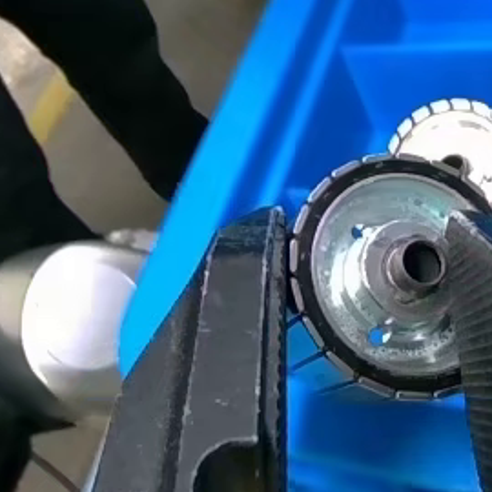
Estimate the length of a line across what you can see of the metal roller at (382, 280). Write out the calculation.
Real size ≈ 3.6 cm
Edge pixels: (358, 382), (411, 158)
Apparent size = √((411 − 358)² + (382 − 158)²) = 230 px
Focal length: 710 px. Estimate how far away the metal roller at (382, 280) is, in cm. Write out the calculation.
Distance = focal length × real size / apparent size = 710 × 3.6 / 230 = 11.1 cm
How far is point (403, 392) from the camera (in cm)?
9.7
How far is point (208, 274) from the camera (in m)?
0.079
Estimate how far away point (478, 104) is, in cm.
18.6
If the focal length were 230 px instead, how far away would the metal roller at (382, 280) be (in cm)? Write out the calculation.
Distance = focal length × real size / apparent size = 230 × 3.6 / 230 = 3.6 cm
